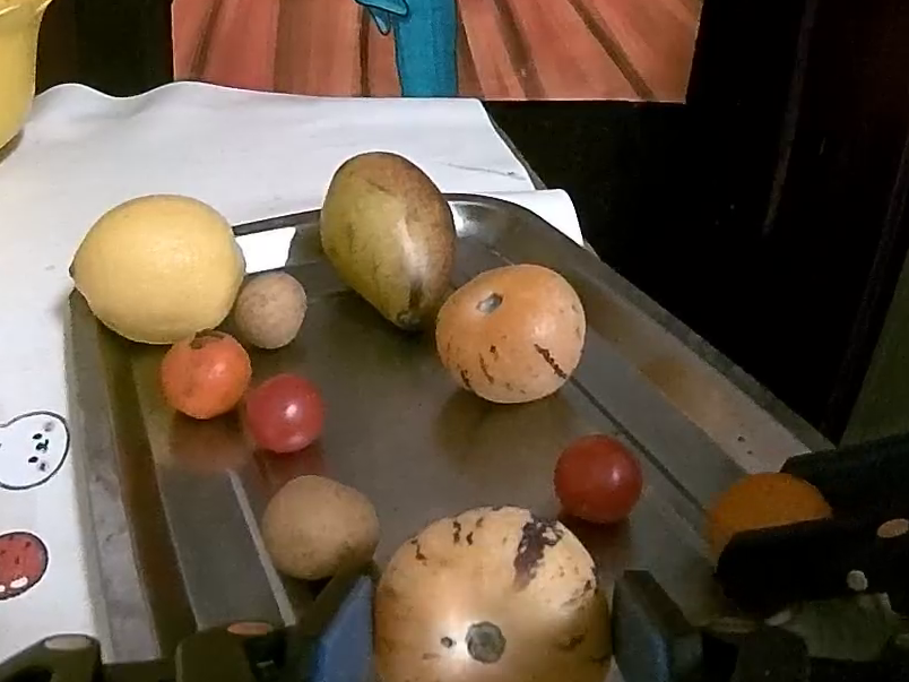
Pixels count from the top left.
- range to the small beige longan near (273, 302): 0.29 meters
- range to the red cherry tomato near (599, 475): 0.22 meters
